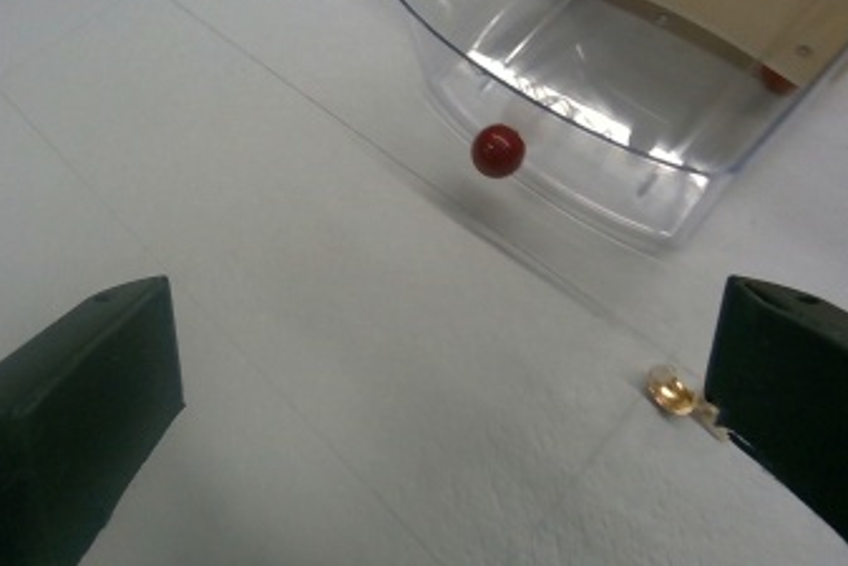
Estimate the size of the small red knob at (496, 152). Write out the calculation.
Actual size: about 1.5 cm
Endpoints: (479, 170), (515, 134)
Apparent size = sqrt((515 - 479)^2 + (170 - 134)^2) = 51 px
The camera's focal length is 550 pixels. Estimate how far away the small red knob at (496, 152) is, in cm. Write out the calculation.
Depth = focal length * actual size / apparent size = 550 * 1.5 / 51 = 16.2 cm
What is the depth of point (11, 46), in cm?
27.2
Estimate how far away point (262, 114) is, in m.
0.233
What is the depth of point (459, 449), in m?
0.164
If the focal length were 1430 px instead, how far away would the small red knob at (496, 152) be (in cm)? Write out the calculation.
Depth = focal length * actual size / apparent size = 1430 * 1.5 / 51 = 42.1 cm
